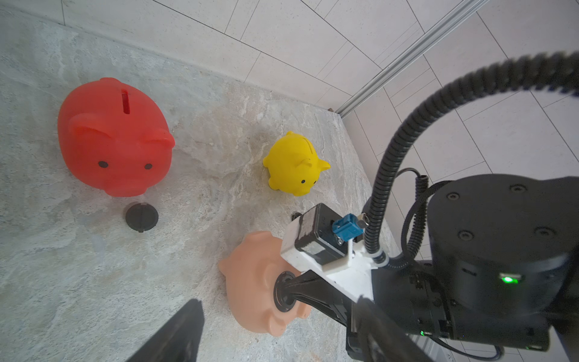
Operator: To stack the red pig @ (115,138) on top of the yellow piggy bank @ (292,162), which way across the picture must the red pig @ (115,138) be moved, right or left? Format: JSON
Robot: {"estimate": "right"}
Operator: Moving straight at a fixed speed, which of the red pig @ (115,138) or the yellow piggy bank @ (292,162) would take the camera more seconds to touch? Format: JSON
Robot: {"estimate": "the yellow piggy bank"}
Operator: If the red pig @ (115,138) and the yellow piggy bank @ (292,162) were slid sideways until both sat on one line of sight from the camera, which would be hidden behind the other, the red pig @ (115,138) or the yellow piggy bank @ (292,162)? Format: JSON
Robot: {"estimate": "the yellow piggy bank"}
